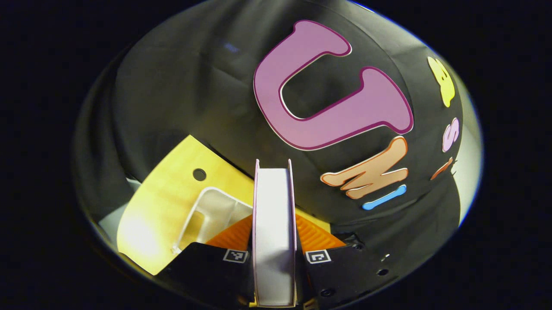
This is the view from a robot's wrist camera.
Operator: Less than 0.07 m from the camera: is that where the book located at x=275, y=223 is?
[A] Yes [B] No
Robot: [B]
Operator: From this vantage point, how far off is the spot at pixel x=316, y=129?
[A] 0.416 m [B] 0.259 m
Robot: [B]
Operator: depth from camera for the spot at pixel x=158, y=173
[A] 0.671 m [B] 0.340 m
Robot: [B]
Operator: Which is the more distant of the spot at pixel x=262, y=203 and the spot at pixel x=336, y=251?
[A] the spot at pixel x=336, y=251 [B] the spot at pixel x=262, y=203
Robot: [B]
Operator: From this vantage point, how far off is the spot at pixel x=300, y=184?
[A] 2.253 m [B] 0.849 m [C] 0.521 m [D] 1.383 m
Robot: [C]
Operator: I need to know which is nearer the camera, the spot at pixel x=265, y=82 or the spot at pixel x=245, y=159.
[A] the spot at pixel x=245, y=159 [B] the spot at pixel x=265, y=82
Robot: [B]
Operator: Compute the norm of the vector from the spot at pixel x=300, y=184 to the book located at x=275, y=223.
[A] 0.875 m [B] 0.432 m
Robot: [B]
